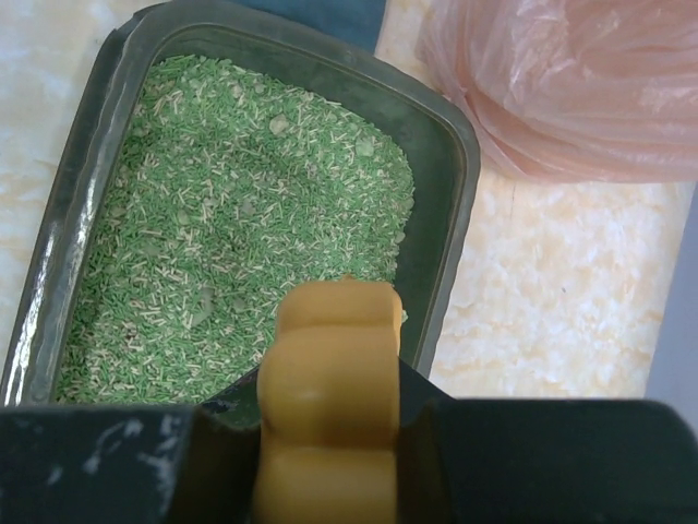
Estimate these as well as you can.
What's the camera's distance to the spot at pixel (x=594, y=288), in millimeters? 478mm
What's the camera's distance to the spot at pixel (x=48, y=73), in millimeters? 284mm
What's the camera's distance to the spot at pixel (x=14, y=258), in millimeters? 281mm
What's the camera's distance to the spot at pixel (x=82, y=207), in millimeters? 213mm
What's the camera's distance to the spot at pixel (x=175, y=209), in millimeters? 286mm
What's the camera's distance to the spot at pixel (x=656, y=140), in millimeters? 234mm
